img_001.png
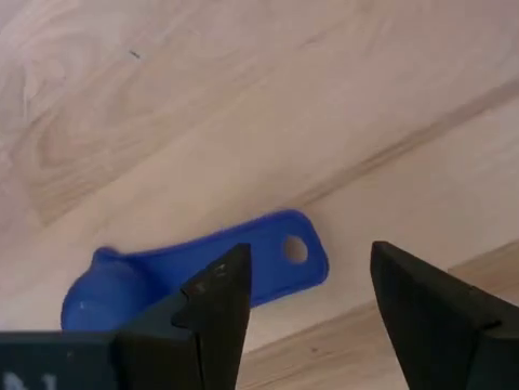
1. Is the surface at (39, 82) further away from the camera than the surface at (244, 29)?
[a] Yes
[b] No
[a]
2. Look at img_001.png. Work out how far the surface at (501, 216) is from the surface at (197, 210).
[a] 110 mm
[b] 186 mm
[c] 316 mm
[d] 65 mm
[a]
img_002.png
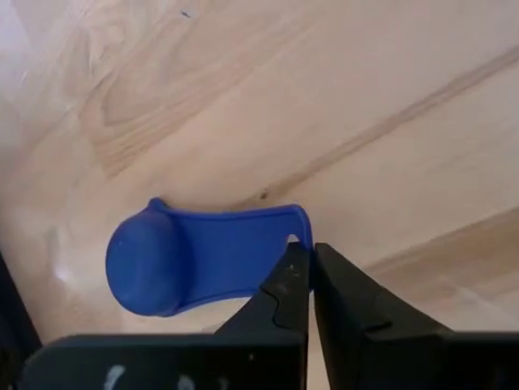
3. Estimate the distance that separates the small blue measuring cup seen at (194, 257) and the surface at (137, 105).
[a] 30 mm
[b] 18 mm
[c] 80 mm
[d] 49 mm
[c]
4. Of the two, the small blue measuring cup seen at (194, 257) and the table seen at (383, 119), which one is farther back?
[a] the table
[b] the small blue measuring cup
[b]
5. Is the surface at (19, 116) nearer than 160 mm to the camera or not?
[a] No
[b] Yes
[a]
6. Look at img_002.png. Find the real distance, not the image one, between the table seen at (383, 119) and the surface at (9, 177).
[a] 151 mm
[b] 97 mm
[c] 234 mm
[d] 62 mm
[c]
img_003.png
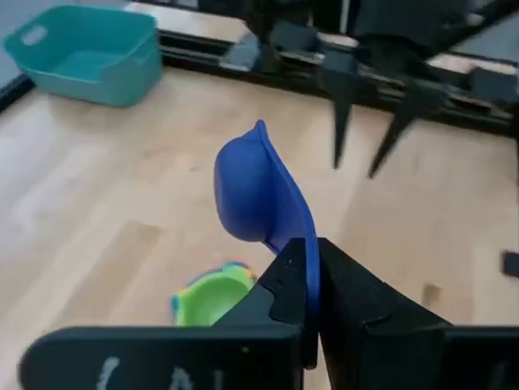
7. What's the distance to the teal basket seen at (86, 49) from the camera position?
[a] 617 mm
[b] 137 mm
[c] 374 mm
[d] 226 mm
[a]
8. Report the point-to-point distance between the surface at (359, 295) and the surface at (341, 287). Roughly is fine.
5 mm
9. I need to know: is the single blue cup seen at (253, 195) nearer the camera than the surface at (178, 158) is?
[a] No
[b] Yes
[b]
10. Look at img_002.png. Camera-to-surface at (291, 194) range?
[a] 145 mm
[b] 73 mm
[a]
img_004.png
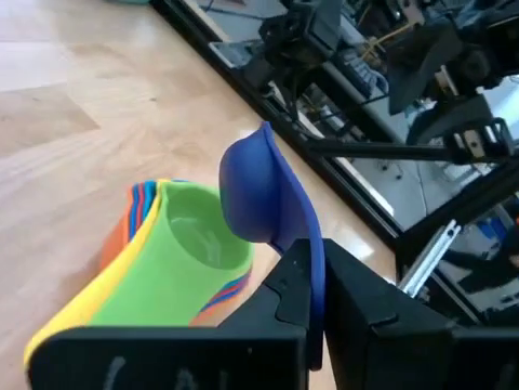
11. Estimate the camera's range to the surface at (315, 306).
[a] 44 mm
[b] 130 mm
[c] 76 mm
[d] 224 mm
[c]
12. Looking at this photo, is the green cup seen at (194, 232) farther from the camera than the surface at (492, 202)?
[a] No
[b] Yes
[a]
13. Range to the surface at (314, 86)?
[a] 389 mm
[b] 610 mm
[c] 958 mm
[c]
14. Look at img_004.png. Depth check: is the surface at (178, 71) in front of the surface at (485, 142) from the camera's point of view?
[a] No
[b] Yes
[a]
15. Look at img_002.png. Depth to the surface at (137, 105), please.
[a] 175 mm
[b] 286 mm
[a]
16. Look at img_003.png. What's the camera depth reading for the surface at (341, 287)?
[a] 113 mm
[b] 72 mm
[b]
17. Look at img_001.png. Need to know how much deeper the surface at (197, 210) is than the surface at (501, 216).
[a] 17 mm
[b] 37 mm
[b]
